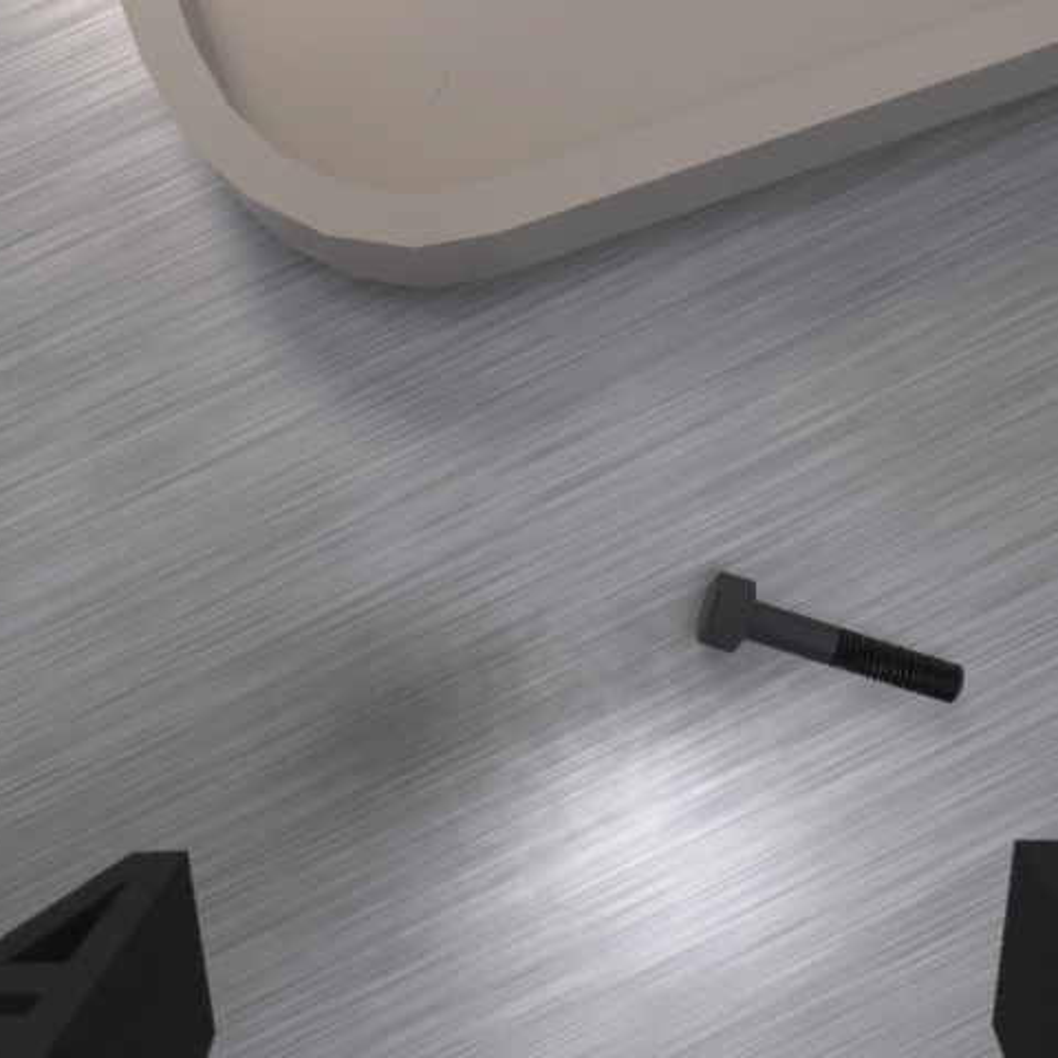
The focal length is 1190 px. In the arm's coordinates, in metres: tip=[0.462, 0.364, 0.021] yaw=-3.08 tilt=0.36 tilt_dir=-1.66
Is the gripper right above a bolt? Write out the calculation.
Bolt: pixel (818, 640)
Spot straight below the gripper: (561, 729)
Error right in the picture ≈ 0.036 m
Error up in the picture ≈ 0.013 m
Picture right, in the arm's axes = (cos(yaw), sin(yaw)) = (cos(-3.08), sin(-3.08)) = (-0.998, -0.062)
Picture up, in the arm's axes = (-sin(yaw), cos(yaw)) = (0.062, -0.998)
Move = error right · picture right + error up · picture up = 0.036 · (-0.998, -0.062) + 0.013 · (0.062, -0.998) = (-0.035, -0.015) m
New position = tip + move = (0.462, 0.364) + (-0.035, -0.015) = (0.427, 0.349) m
Distance to move = √((-0.035)² + (-0.015)²) = 0.038 m
Lined up (within 0.02 m)? 0.038 ≥ 0.02, so no
